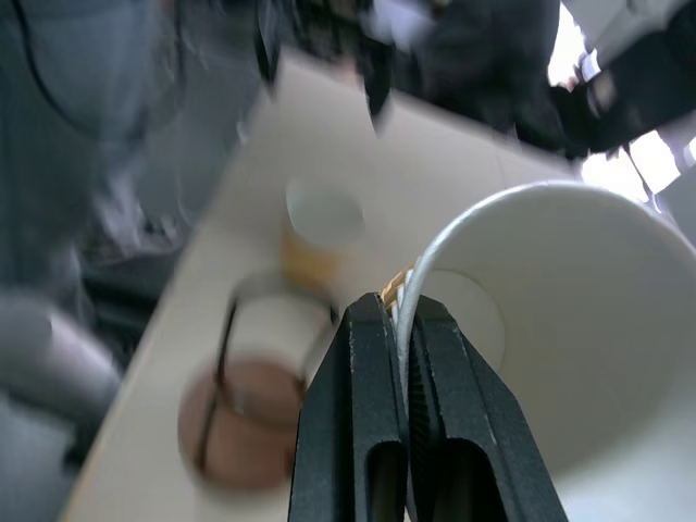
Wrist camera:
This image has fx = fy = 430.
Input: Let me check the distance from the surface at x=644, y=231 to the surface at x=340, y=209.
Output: 30.7 cm
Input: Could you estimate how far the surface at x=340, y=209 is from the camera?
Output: 38.6 cm
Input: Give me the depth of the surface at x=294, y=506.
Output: 5.5 cm
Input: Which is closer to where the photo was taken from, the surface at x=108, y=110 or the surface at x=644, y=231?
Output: the surface at x=644, y=231
